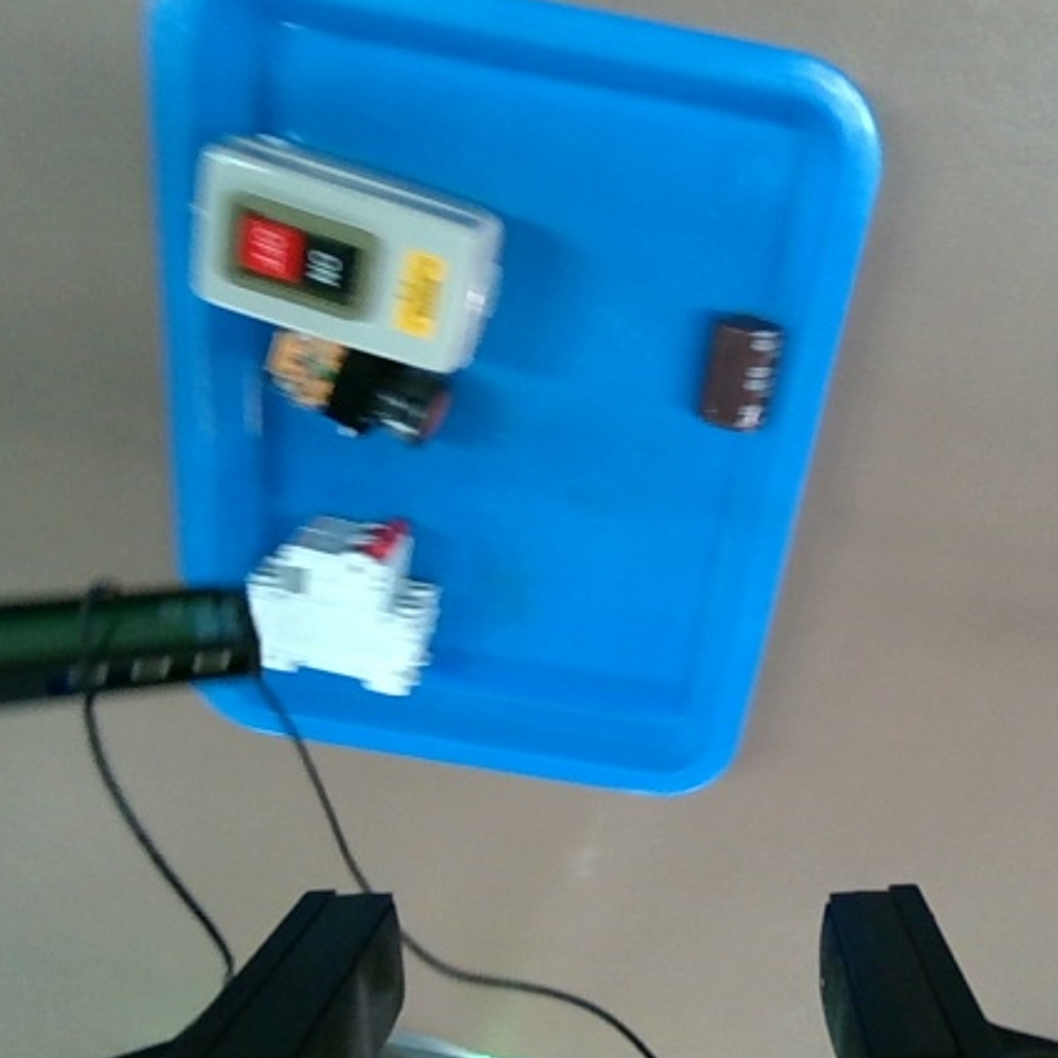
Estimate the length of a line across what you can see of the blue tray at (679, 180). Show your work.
Real span ≈ 26.3 cm
Edge pixels: (164, 317), (809, 446)
Span in the image = sqrt((809 - 164)^2 + (446 - 317)^2) = 658 px
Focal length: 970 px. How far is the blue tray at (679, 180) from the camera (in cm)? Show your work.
Depth = focal length * real span / span in the image = 970 * 26.3 / 658 = 38.8 cm
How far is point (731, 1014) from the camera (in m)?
0.602
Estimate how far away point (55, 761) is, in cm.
52.5
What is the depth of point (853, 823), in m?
0.526
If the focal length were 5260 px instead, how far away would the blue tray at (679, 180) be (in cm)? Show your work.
Depth = focal length * real span / span in the image = 5260 * 26.3 / 658 = 210.2 cm
